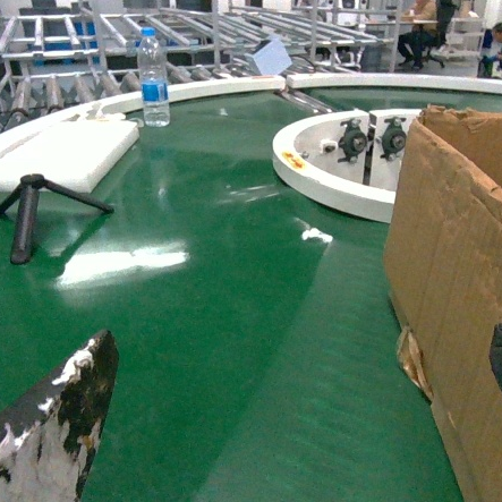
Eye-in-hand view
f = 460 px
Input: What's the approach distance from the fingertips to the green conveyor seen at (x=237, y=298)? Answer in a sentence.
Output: Ignoring sideways offset, the green conveyor seen at (x=237, y=298) is ahead of the fingertips along the gripper's pointing direction by 32.2 cm.
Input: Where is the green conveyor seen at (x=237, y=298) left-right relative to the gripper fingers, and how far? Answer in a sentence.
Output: I need to move sideways to line up with the green conveyor seen at (x=237, y=298), and the move is 4.3 cm to the left.
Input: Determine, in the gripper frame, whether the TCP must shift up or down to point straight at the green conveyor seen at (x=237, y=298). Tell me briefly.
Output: Shift down.
